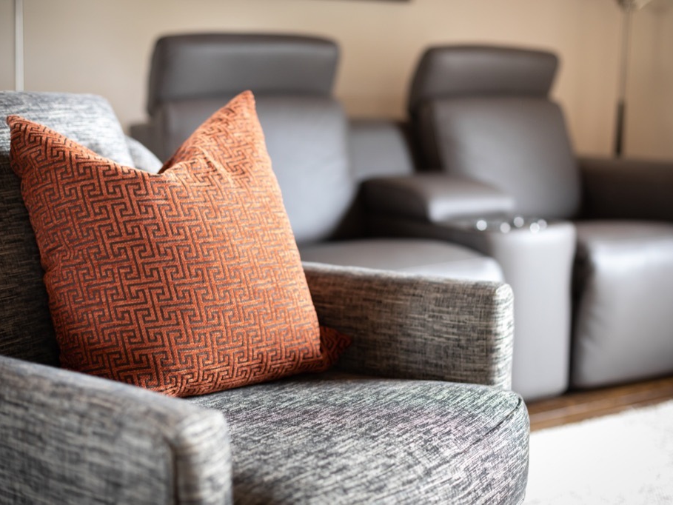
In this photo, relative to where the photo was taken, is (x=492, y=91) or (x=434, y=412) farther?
(x=492, y=91)

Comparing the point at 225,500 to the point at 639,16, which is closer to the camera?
the point at 225,500

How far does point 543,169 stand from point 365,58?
2.58 feet

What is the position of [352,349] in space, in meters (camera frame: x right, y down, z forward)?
(0.03, 0.16, 1.34)

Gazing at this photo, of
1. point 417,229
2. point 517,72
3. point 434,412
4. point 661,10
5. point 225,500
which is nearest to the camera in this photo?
point 225,500

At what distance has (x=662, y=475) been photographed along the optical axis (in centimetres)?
176

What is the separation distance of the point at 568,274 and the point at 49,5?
1.68 meters

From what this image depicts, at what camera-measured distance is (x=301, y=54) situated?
2327mm

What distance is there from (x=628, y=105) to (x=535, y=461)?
2205 mm

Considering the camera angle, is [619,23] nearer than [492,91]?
No

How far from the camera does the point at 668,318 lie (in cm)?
229

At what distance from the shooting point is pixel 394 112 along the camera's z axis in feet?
10.3

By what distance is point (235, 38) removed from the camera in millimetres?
2213

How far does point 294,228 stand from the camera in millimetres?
2225

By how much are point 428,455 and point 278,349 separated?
294 millimetres

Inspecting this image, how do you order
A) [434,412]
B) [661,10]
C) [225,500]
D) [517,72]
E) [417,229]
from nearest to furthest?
[225,500] → [434,412] → [417,229] → [517,72] → [661,10]

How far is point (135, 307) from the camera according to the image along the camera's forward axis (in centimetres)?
108

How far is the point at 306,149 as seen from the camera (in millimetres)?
2307

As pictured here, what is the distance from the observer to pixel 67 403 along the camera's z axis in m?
0.82

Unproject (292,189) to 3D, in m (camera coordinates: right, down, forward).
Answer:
(-0.12, -0.17, 2.25)

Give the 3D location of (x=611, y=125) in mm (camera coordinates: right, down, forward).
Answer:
(1236, -571, 3662)

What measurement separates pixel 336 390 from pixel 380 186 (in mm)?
1240

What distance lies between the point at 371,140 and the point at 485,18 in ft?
3.30
